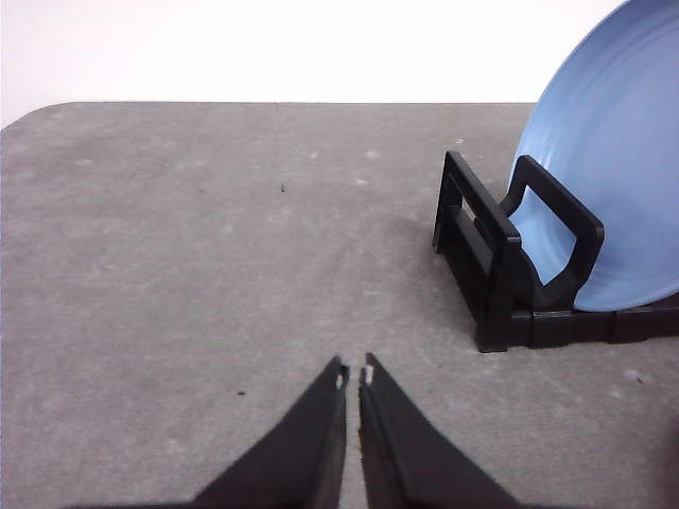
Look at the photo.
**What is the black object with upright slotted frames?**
It appears to be a dish rack.

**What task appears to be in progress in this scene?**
The task appears to be placing a plate into a dish rack or removing it from one.

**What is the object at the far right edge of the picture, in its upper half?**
A light blue plate

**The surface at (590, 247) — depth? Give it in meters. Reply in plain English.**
Along the camera's viewing axis, the surface at (590, 247) is 0.262 meters out.

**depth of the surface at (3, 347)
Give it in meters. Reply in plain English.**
The surface at (3, 347) sits 0.283 meters from the camera.

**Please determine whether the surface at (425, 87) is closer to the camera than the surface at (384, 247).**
no

